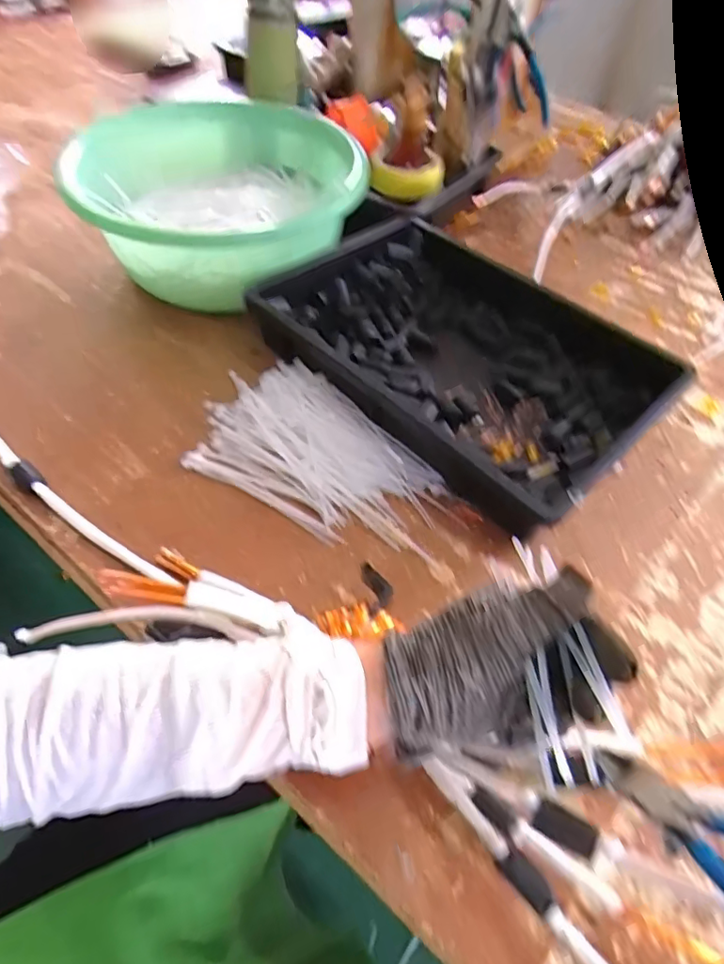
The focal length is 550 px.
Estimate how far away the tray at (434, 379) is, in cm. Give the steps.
Edge pixels: (278, 275), (574, 507)
Real size: about 37.5 cm
Size in pixels = sqrt((574 - 278)^2 + (507 - 275)^2) = 376 px
Depth = focal length * real size / size in pixels = 550 * 37.5 / 376 = 54.9 cm
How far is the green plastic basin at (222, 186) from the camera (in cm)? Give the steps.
Edge pixels: (56, 186), (369, 186)
Real size: about 35.1 cm
Size in pixels = 369 - 56 = 313 px
Depth = focal length * real size / size in pixels = 550 * 35.1 / 313 = 61.7 cm
